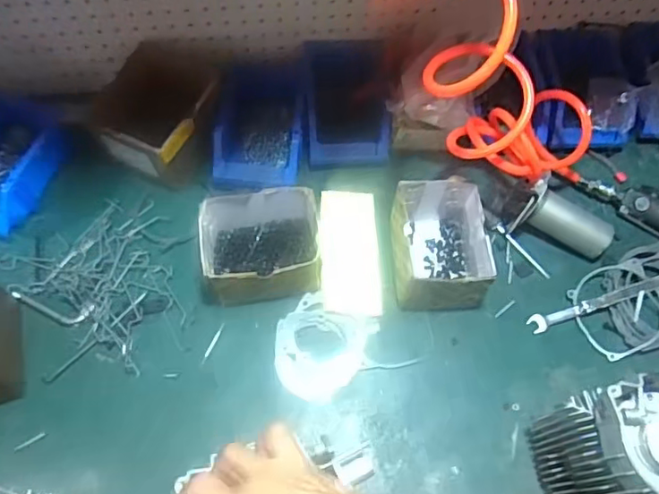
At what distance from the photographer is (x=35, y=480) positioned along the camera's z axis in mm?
655

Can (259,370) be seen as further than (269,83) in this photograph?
No

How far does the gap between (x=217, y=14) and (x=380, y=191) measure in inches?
13.36

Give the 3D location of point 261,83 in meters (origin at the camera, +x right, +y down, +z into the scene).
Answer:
(-0.102, -0.245, 0.858)

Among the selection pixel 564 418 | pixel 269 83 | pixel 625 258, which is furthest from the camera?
pixel 269 83

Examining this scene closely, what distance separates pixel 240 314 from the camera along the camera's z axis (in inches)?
29.08

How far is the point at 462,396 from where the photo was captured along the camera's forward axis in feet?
2.312

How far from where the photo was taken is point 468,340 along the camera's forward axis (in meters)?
0.738

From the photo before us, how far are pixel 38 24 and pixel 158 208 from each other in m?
0.291

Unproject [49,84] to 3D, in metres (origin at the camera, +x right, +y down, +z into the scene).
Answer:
(-0.414, -0.240, 0.845)

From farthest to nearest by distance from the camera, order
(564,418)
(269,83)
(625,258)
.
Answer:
(269,83), (625,258), (564,418)

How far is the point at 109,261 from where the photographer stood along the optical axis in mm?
762

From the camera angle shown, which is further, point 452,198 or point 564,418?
point 452,198

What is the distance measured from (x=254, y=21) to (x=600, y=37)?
1.679 feet

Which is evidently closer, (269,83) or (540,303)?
(540,303)

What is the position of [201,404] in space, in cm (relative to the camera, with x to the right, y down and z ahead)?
(-15.6, 19.3, 69.9)

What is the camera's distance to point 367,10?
2.675ft

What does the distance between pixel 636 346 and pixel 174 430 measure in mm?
586

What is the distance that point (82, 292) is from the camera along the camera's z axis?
74.6cm

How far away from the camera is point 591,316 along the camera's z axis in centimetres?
75.2

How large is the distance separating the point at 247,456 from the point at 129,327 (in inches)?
13.85

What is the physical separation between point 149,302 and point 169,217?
0.127 m

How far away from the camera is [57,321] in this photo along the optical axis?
731mm
